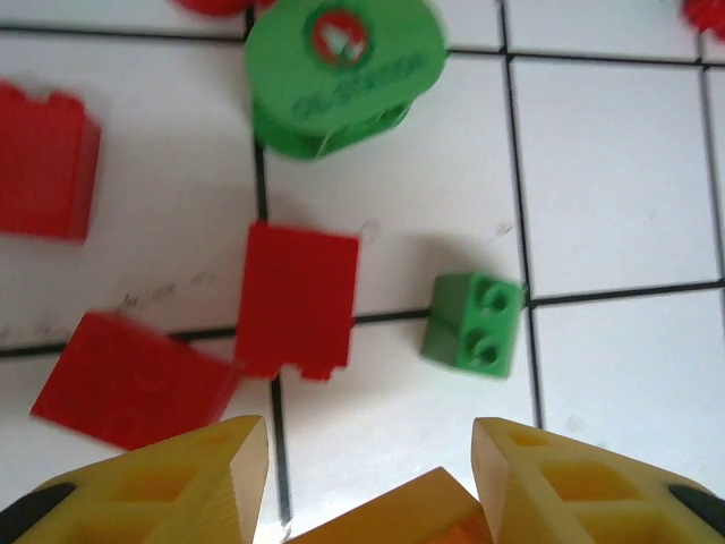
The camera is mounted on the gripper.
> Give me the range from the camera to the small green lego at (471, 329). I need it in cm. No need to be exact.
Around 14 cm
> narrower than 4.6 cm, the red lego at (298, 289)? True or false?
True
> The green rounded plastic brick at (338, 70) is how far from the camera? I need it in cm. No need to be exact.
Around 13 cm
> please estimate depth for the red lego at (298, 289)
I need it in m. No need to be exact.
Around 0.12 m
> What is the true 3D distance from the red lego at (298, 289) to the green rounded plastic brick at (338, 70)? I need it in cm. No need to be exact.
Around 6 cm
